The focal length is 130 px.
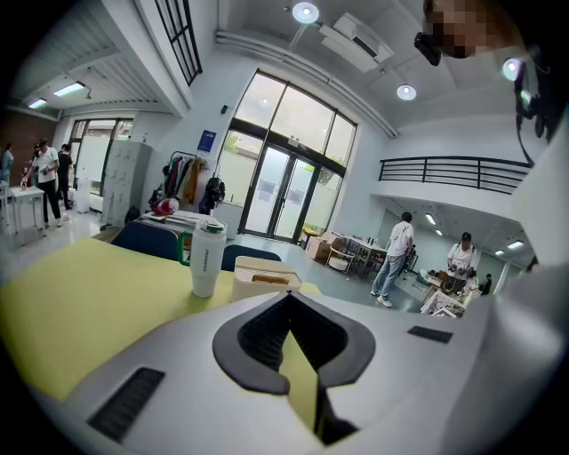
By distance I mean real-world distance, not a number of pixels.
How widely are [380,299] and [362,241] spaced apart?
1672 mm

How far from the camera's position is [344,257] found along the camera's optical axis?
10.569ft

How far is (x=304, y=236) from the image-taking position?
150.44 inches

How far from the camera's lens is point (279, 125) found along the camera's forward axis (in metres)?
3.05

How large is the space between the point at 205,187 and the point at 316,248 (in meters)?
2.74

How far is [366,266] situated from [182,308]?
3.74 m

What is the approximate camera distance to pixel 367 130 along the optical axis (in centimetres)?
357.0

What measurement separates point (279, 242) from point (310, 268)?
136.2 cm

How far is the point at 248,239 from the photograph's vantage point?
3.17m

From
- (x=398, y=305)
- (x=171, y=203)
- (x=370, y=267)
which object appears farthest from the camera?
(x=370, y=267)

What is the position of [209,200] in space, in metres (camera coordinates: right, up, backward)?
(-1.510, 0.517, -2.421)

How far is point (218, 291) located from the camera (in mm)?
415

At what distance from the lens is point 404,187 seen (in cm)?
308.8

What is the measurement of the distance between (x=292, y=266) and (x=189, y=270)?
2.18 metres

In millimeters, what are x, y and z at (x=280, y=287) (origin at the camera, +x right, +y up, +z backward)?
(-16, -176, -367)

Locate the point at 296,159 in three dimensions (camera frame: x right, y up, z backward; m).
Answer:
(0.286, 1.825, -3.423)

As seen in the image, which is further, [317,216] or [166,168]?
[317,216]

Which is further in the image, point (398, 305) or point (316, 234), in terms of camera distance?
point (316, 234)

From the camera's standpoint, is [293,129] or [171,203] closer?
[171,203]

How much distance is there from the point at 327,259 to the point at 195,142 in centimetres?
410.4

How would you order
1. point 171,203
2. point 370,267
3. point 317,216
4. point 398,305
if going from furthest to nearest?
point 317,216, point 370,267, point 398,305, point 171,203

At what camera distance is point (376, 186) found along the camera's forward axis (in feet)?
12.97

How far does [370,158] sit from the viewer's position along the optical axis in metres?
3.82
